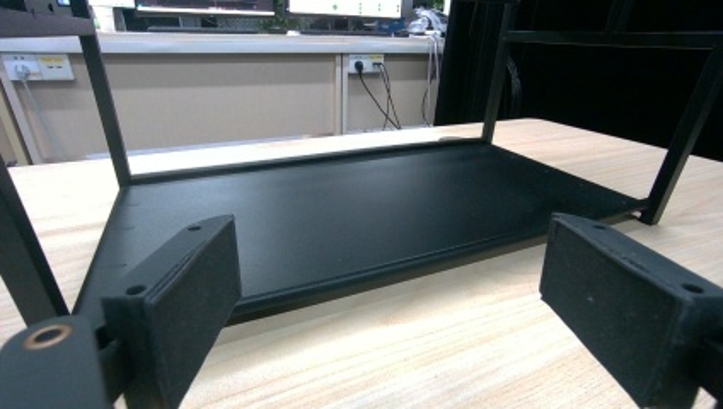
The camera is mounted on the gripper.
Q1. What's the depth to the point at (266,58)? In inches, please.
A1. ~53.8 inches

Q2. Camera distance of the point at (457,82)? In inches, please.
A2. ~52.5 inches

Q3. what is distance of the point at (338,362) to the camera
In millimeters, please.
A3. ~161 millimeters

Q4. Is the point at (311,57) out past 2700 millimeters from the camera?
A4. no

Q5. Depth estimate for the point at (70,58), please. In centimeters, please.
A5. ~112.9 centimeters

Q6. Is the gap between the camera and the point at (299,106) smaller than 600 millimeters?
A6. no

